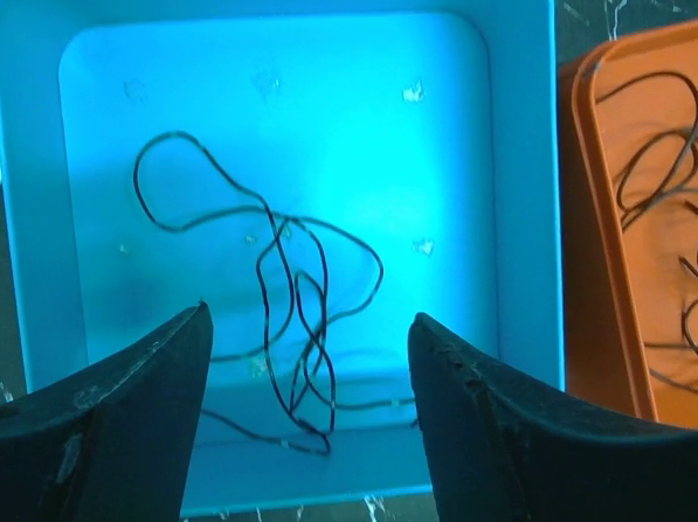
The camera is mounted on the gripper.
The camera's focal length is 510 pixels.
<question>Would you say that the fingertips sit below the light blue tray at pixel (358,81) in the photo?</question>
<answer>yes</answer>
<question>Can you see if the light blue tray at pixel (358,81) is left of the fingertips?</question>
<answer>no</answer>
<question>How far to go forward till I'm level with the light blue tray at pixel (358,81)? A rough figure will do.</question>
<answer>0.11m</answer>
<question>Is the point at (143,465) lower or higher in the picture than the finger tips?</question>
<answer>lower</answer>
